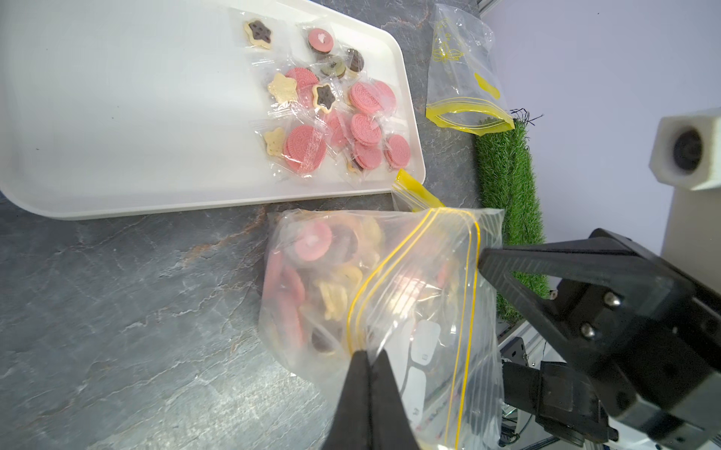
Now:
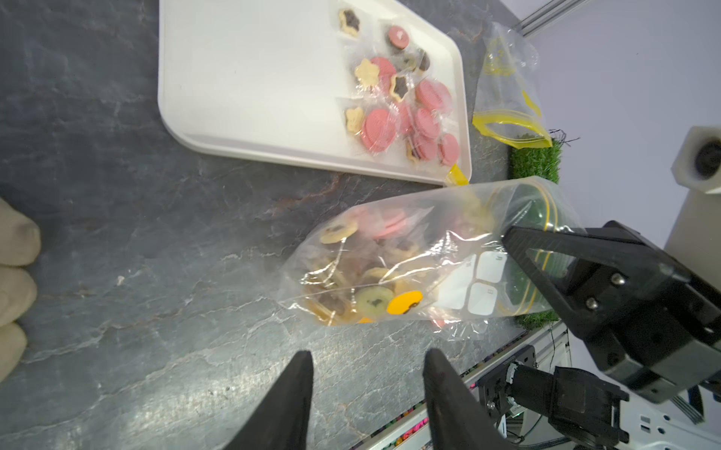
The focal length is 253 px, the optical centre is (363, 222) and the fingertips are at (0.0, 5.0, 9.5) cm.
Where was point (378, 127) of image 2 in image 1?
[303, 146]
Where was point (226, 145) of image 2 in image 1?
[104, 207]
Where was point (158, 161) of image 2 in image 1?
[21, 239]
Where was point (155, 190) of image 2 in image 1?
[21, 273]
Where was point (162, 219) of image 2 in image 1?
[34, 304]
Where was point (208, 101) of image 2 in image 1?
[78, 159]
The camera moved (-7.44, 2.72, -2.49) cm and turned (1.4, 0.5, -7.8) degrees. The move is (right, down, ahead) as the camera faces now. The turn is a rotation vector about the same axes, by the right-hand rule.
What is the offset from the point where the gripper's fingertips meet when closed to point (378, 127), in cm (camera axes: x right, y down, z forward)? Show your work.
In image 1: (303, 146)
Lens distortion: small
Corrected for the turn = (303, 146) rotated by (-1.4, -0.5, 7.8) degrees = (312, 145)
Disparity in x = 312 − 378 = -66 px
Pixels from centre = 312 − 363 = -51 px
Depth = (focal length × move right − pixels from centre × move ahead) ÷ disparity = (253 × (-7.44) − (-51) × (-2.49)) ÷ (-66) = (-1882.32 − 126.99) ÷ (-66) = -2009.31 ÷ (-66) = 30.4 cm
Right of the camera ≈ 1.8 cm
Down from the camera ≈ -10.7 cm
Offset = (right, down, depth) − fingertips = (1.8, -10.7, 30.4) − (0.0, 5.0, 9.5) = (1.8, -15.7, 20.9) cm
If I closed now, would that point be between the fingertips? no
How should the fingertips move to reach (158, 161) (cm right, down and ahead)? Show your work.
In image 1: (21, 239)
Lens distortion: small
Corrected for the turn = (21, 239) rotated by (-1.4, -0.5, 7.8) degrees = (15, 198)
Disparity in x = 15 − 158 = -143 px
Pixels from centre = 15 − 363 = -348 px
Depth = (focal length × move right − pixels from centre × move ahead) ÷ disparity = (253 × (-7.44) − (-348) × (-2.49)) ÷ (-143) = (-1882.32 − 866.52) ÷ (-143) = -2748.84 ÷ (-143) = 19.2 cm
Right of the camera ≈ -15.5 cm
Down from the camera ≈ -4.3 cm
Offset = (right, down, depth) − fingertips = (-15.5, -4.3, 19.2) − (0.0, 5.0, 9.5) = (-15.5, -9.3, 9.7) cm
If I closed now, would that point be between the fingertips? no
